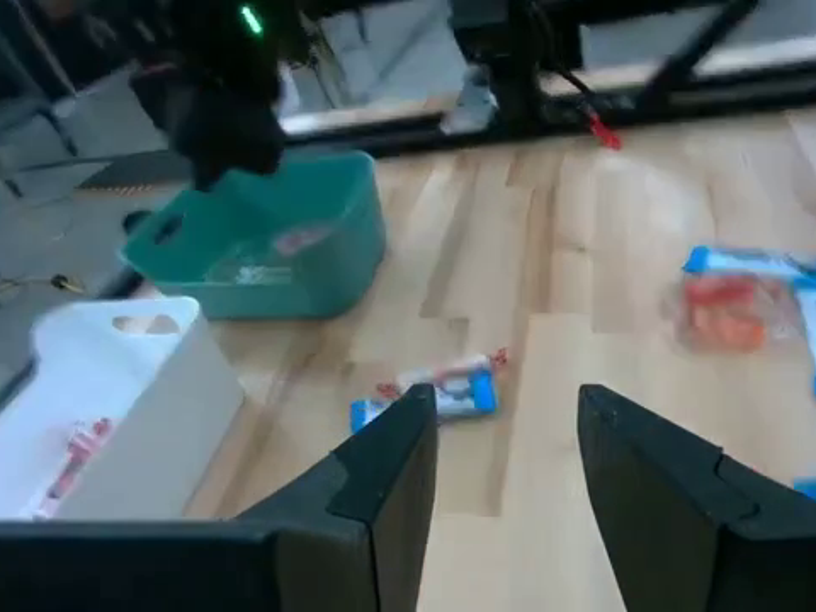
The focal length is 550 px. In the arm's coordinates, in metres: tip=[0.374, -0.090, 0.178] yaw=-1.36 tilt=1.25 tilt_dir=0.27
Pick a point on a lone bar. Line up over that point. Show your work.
Lone bar: pixel (461, 398)
Going straight down, the gripper lands: below the image
Offset right in the image ≈ -0.038 m
Offset up in the image ≈ 0.160 m
Image right, in the arm's axes = (cos(yaw), sin(yaw)) = (cos(-1.36), sin(-1.36)) = (0.209, -0.978)
Image up, in the arm's axes = (-sin(yaw), cos(yaw)) = (0.978, 0.209)
Move = offset right × image right + offset up × image up = -0.038 × (0.209, -0.978) + 0.160 × (0.978, 0.209) = (0.149, 0.071) m
New position = tip + move = (0.374, -0.090) + (0.149, 0.071) = (0.523, -0.019) m
Distance to move = √(0.149² + 0.071²) = 0.165 m
Lined up to begin with (within 0.02 m)? 0.165 ≥ 0.02, so no
